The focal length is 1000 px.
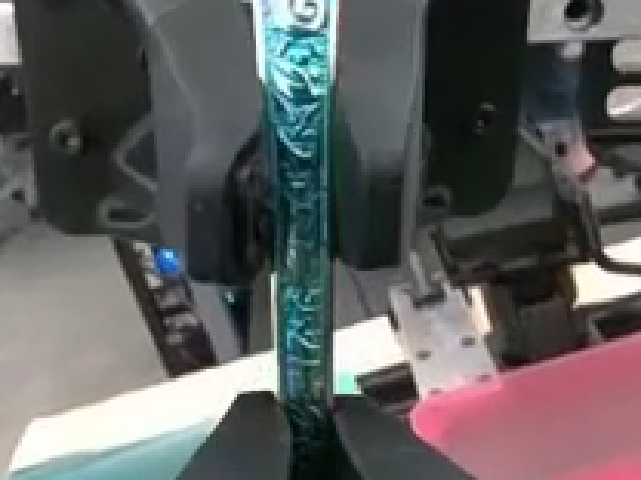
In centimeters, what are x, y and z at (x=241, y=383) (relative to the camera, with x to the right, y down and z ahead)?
(-6.3, 11.1, 76.6)

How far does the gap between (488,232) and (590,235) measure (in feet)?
0.209

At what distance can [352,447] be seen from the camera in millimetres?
91

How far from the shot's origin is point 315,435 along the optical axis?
9.8 centimetres

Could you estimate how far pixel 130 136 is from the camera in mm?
158

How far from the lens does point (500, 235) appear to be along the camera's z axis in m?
0.590

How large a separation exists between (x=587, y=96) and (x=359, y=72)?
98 millimetres

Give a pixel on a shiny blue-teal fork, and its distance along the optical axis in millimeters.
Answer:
(297, 72), 88 millimeters

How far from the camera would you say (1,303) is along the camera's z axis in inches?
152.70

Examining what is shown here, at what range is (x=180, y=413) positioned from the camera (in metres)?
0.746

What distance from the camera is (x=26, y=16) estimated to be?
14.9 centimetres

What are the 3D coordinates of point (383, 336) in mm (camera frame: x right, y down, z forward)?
(44, 73, 751)

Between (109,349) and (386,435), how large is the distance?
10.342ft

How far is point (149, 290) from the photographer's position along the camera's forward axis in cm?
269.7
